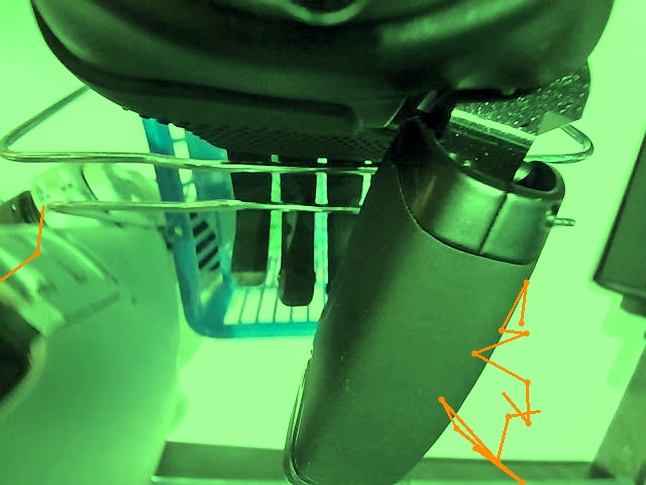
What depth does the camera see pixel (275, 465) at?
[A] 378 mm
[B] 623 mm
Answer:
[B] 623 mm
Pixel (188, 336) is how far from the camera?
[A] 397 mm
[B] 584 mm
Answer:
[B] 584 mm
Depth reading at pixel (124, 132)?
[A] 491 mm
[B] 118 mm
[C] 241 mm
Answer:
[A] 491 mm
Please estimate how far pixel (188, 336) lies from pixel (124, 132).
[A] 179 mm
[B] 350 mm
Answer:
[B] 350 mm
